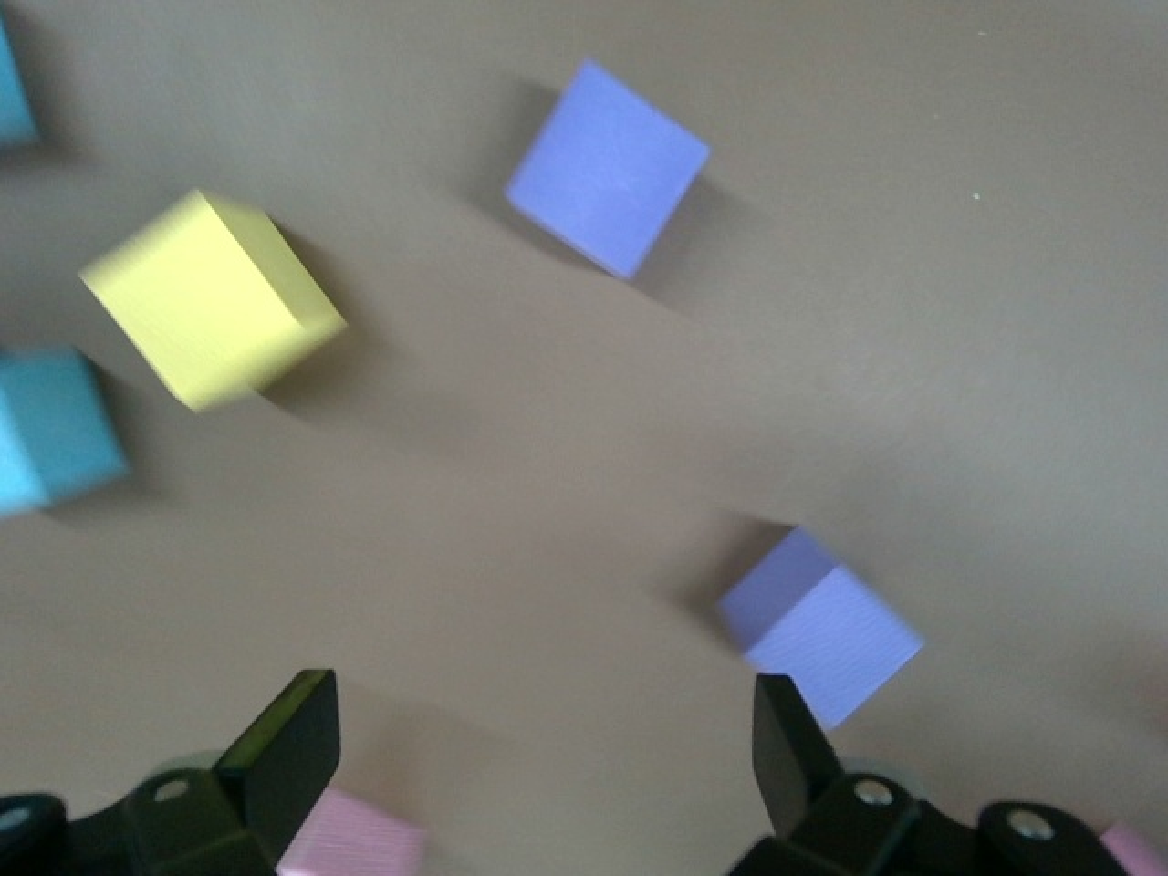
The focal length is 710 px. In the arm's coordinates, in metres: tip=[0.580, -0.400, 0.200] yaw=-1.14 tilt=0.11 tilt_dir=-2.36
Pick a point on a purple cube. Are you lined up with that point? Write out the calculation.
Purple cube: pixel (805, 619)
Going straight down, the gripper lands at: (555, 492)
Offset right in the image ~ 0.107 m
Offset up in the image ~ -0.042 m
Image right, in the arm's axes = (cos(yaw), sin(yaw)) = (cos(-1.14), sin(-1.14)) = (0.418, -0.909)
Image up, in the arm's axes = (-sin(yaw), cos(yaw)) = (0.909, 0.418)
Move = offset right * image right + offset up * image up = 0.107 * (0.418, -0.909) + (-0.042) * (0.909, 0.418) = (0.007, -0.115) m
New position = tip + move = (0.580, -0.400) + (0.007, -0.115) = (0.587, -0.515) m
Length of the move = sqrt(0.007**2 + (-0.115)**2) = 0.115 m
Lined up (within 0.02 m)? 0.115 >= 0.02, so no
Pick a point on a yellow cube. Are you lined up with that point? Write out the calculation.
Yellow cube: pixel (208, 291)
Going straight down, the gripper lands at: (555, 492)
Offset right in the image ~ -0.134 m
Offset up in the image ~ 0.103 m
Image right, in the arm's axes = (cos(yaw), sin(yaw)) = (cos(-1.14), sin(-1.14)) = (0.418, -0.909)
Image up, in the arm's axes = (-sin(yaw), cos(yaw)) = (0.909, 0.418)
Move = offset right * image right + offset up * image up = -0.134 * (0.418, -0.909) + 0.103 * (0.909, 0.418) = (0.038, 0.165) m
New position = tip + move = (0.580, -0.400) + (0.038, 0.165) = (0.618, -0.235) m
Length of the move = sqrt(0.038**2 + 0.165**2) = 0.169 m
Lined up (within 0.02 m)? 0.169 >= 0.02, so no
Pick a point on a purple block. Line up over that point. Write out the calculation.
Purple block: pixel (610, 165)
Going straight down, the gripper lands at: (555, 492)
Offset right in the image ~ 0.026 m
Offset up in the image ~ 0.148 m
Image right, in the arm's axes = (cos(yaw), sin(yaw)) = (cos(-1.14), sin(-1.14)) = (0.418, -0.909)
Image up, in the arm's axes = (-sin(yaw), cos(yaw)) = (0.909, 0.418)
Move = offset right * image right + offset up * image up = 0.026 * (0.418, -0.909) + 0.148 * (0.909, 0.418) = (0.145, 0.038) m
New position = tip + move = (0.580, -0.400) + (0.145, 0.038) = (0.725, -0.362) m
Length of the move = sqrt(0.145**2 + 0.038**2) = 0.150 m
Lined up before the move (within 0.02 m)? 0.150 >= 0.02, so no
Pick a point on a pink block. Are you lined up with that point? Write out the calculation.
Pink block: pixel (347, 838)
Going straight down, the gripper lands at: (555, 492)
Offset right in the image ~ -0.118 m
Offset up in the image ~ -0.185 m
Image right, in the arm's axes = (cos(yaw), sin(yaw)) = (cos(-1.14), sin(-1.14)) = (0.418, -0.909)
Image up, in the arm's axes = (-sin(yaw), cos(yaw)) = (0.909, 0.418)
Move = offset right * image right + offset up * image up = -0.118 * (0.418, -0.909) + (-0.185) * (0.909, 0.418) = (-0.217, 0.030) m
New position = tip + move = (0.580, -0.400) + (-0.217, 0.030) = (0.363, -0.370) m
Length of the move = sqrt((-0.217)**2 + 0.030**2) = 0.219 m
Lined up (within 0.02 m)? 0.219 >= 0.02, so no
